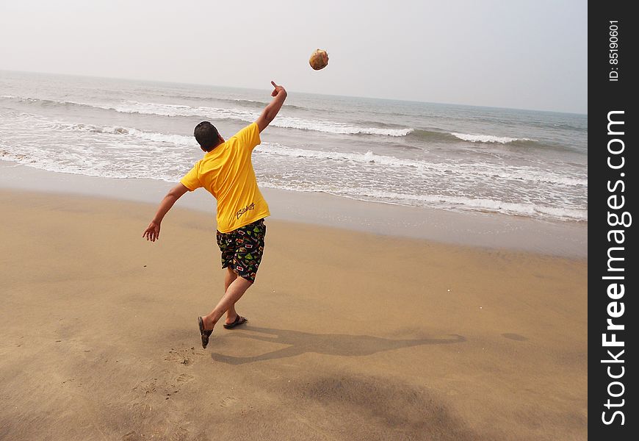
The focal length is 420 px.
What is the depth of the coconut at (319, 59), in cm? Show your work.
Edge pixels: (318, 48), (318, 70)
True size ~ 20.4 cm
Size in pixels = 70 - 48 = 22 px
Depth = focal length * true size / size in pixels = 420 * 20.4 / 22 = 389.5 cm
